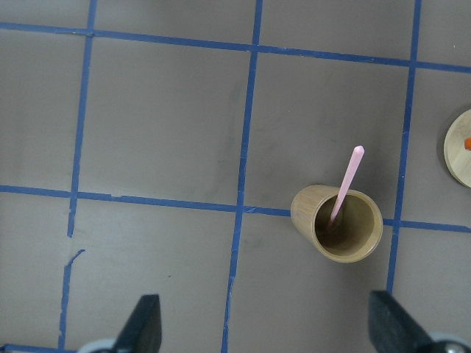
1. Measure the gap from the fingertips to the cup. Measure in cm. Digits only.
30.5
